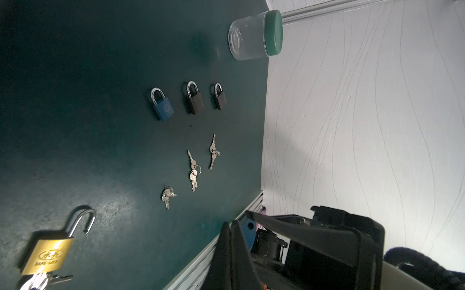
**Question:** Which one, the blue padlock at x=163, y=109 or the green lid, is farther from the gripper's fingertips?
**Answer:** The green lid

**Question:** Which is it in the photo: is the green lid up or down from the black padlock at x=220, y=98?
**Answer:** Up

**Question:** The green lid is the goal: which vertical direction on screen gets the brass padlock at x=49, y=253 there?
**Answer:** Up

**Question:** Is the black padlock at x=220, y=98 to the right of the brass padlock at x=49, y=253 or to the left of it, in the image?
**Answer:** Right

